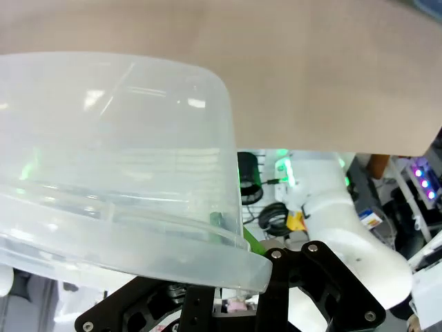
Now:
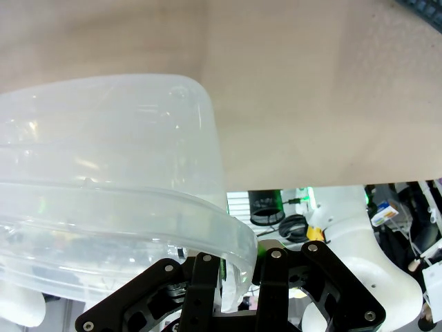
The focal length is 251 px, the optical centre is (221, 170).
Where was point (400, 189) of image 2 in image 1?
[384, 202]
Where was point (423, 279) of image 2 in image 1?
hidden
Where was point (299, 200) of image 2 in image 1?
[278, 180]
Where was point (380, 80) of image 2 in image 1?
[345, 32]
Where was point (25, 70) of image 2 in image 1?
[36, 10]
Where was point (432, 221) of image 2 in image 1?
[417, 228]
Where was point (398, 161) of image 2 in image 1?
[374, 126]
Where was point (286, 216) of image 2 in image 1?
[265, 197]
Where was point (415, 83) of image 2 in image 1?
[380, 39]
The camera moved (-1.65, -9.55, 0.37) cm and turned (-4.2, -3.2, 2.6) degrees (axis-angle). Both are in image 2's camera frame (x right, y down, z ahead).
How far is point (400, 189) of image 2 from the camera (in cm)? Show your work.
Match in image 1: (384, 202)
Lens distortion: too large to triangulate
Estimated depth ≈ 198.5 cm
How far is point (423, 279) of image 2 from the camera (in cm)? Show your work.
Match in image 1: hidden, so can't triangulate
Estimated depth ≈ 110.8 cm
